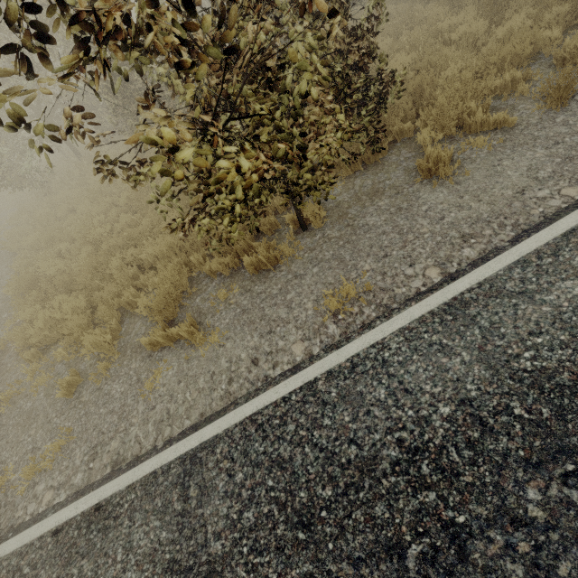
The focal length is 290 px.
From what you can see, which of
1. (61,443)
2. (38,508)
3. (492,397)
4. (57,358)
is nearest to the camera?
(492,397)

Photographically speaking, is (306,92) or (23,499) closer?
(306,92)

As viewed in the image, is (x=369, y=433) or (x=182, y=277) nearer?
(x=369, y=433)

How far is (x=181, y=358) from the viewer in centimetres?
454

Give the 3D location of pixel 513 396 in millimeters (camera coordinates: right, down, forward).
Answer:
(1916, 913, 2467)

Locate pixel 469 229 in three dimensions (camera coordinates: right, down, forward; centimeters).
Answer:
(244, -80, 391)

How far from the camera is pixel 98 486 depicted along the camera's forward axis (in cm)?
359

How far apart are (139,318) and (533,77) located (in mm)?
8650

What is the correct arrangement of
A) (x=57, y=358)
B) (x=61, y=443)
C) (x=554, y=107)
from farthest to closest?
(x=57, y=358)
(x=554, y=107)
(x=61, y=443)

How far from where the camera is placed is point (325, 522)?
96.1 inches

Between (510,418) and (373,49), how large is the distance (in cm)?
562

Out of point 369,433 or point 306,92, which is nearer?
point 306,92

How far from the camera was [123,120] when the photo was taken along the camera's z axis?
1378 cm

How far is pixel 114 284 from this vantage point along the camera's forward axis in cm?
634

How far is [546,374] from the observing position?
2.47m

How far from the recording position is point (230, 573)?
8.14 ft

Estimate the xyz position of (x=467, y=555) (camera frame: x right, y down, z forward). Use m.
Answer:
(1.24, 1.86, 2.01)

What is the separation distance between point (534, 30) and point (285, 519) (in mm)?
8828

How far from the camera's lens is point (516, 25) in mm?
5938

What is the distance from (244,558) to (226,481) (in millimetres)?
642

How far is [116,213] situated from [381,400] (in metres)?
9.82

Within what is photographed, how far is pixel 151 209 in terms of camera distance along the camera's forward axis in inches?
331

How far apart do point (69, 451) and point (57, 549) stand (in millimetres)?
1316
